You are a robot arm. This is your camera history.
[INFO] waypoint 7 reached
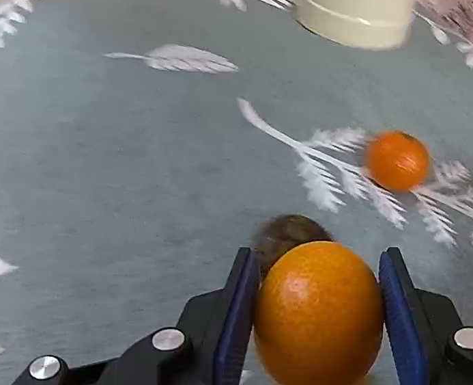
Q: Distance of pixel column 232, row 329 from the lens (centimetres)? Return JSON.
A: {"answer_cm": 8.6}
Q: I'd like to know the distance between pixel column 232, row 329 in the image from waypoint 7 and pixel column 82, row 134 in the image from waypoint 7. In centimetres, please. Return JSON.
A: {"answer_cm": 22.8}
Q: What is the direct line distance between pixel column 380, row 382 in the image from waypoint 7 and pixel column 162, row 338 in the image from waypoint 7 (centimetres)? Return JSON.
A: {"answer_cm": 13.8}
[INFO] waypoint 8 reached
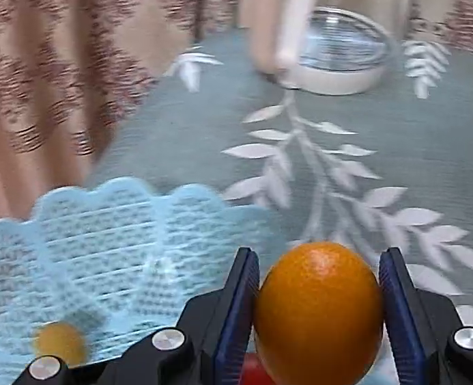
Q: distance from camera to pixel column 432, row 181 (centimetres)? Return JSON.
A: {"answer_cm": 32.0}
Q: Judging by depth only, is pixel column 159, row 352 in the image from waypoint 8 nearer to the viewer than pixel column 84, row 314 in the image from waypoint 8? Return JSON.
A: {"answer": true}
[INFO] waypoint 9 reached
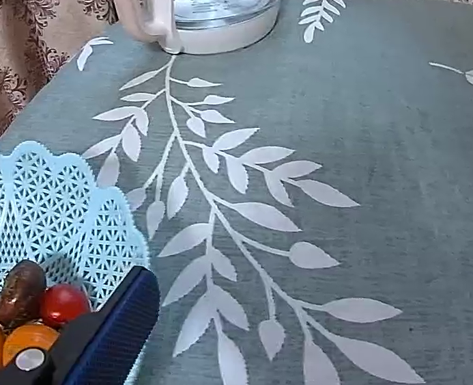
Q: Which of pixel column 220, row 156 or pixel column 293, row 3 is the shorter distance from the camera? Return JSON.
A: {"answer": "pixel column 220, row 156"}
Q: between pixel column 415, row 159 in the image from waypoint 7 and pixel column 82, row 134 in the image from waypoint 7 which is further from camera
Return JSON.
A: {"answer": "pixel column 82, row 134 in the image from waypoint 7"}
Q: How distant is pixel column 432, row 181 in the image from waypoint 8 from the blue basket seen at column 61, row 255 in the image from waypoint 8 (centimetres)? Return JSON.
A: {"answer_cm": 28.1}
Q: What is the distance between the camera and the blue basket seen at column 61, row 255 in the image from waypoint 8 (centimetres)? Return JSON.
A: {"answer_cm": 22.0}
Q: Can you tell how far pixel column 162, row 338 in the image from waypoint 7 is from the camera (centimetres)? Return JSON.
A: {"answer_cm": 8.0}
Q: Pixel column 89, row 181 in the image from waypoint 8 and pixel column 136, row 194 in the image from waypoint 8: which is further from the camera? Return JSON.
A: {"answer": "pixel column 89, row 181 in the image from waypoint 8"}
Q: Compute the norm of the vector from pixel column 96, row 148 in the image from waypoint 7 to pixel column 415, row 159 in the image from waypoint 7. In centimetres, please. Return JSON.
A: {"answer_cm": 20.4}
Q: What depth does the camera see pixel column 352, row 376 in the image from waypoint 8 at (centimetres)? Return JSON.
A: {"answer_cm": 10.2}
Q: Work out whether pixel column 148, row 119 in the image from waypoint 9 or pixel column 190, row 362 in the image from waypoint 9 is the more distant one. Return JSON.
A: {"answer": "pixel column 148, row 119 in the image from waypoint 9"}
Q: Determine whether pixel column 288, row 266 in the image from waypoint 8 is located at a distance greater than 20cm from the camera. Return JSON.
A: {"answer": false}
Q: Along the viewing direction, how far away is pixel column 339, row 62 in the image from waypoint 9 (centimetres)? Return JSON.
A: {"answer_cm": 38.4}
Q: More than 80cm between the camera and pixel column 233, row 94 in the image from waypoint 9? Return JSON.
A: {"answer": false}
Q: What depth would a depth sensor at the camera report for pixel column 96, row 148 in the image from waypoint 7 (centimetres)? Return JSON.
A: {"answer_cm": 26.8}
